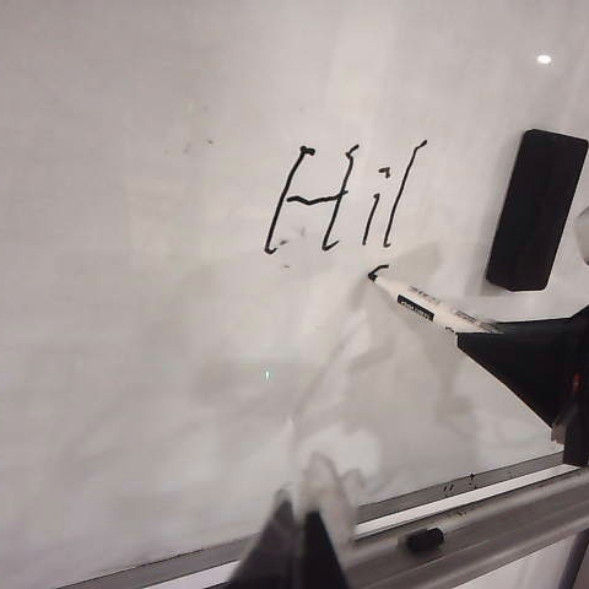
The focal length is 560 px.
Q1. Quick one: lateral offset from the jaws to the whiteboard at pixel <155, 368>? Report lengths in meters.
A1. Left 0.104 m.

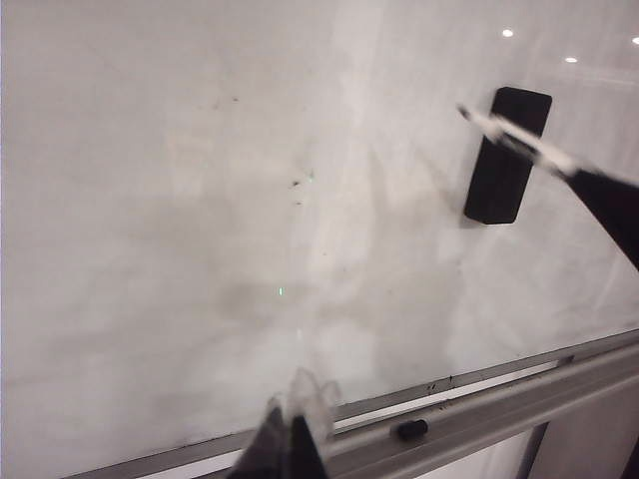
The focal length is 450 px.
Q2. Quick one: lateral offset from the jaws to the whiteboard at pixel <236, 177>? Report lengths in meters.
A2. Left 0.055 m.

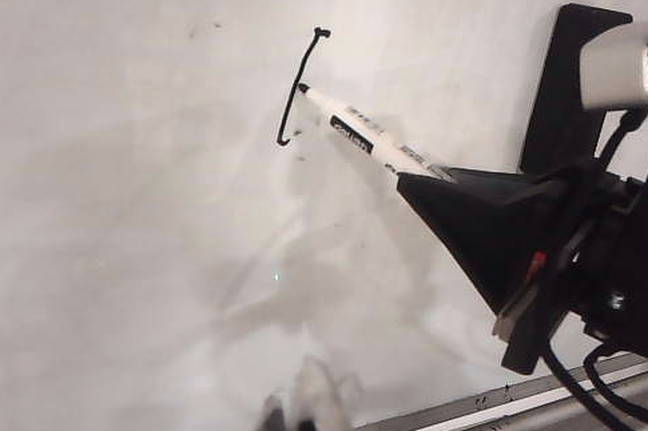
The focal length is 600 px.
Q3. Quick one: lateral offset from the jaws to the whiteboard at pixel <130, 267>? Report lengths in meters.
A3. Left 0.103 m.

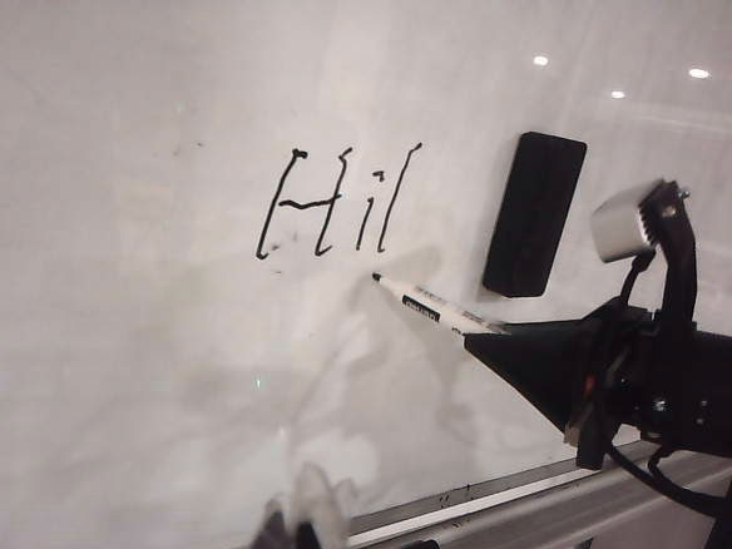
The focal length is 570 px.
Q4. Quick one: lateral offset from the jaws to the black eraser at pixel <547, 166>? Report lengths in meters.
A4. Right 0.157 m.

